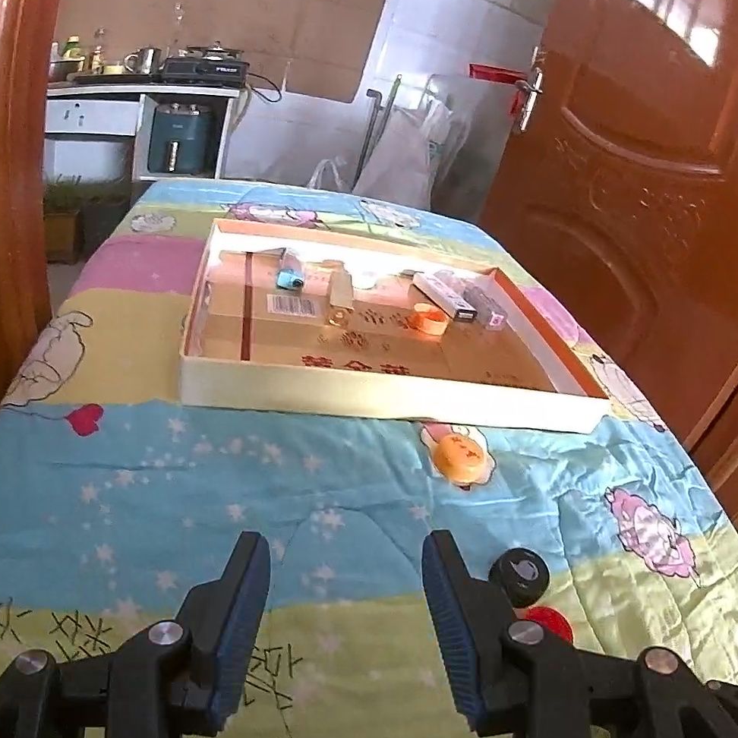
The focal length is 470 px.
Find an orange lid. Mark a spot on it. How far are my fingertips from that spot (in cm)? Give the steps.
Where the fingertips would meet: at (349, 544), depth ~ 13.1 cm
Orange lid: at (457, 455), depth ~ 26.0 cm
Forward = object depth - fingertip depth = 26.0 - 13.1 = 12.9 cm
Right of the fingertips ~ 6.1 cm
Down from the fingertips ~ -1.6 cm
Distance = sqrt(forward**2 + right**2 + down**2) = sqrt(12.9**2 + 6.1**2 + (-1.6)**2) = 14.4 cm
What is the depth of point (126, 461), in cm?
21.1
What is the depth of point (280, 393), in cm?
25.7
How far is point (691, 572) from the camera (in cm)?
24.6
